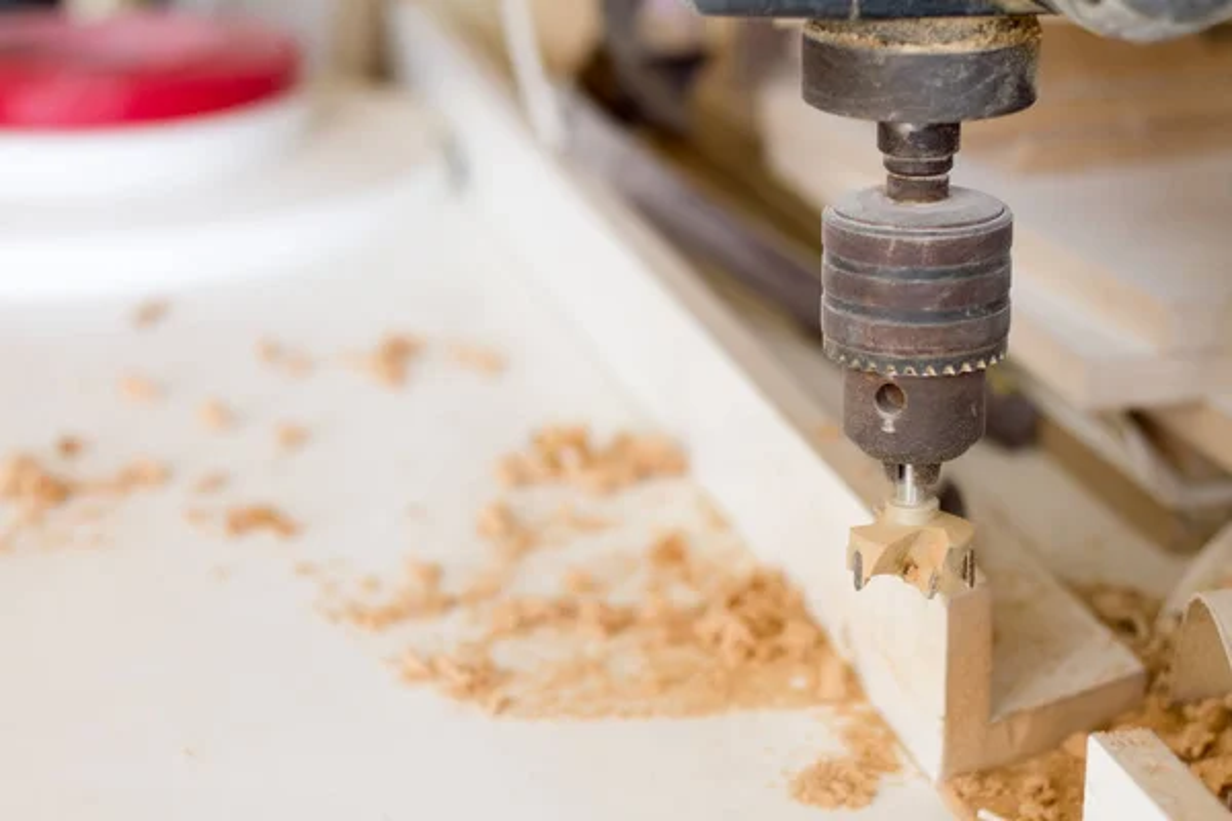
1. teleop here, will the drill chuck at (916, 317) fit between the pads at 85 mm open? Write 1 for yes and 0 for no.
1
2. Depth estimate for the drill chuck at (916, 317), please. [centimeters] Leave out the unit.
67.9
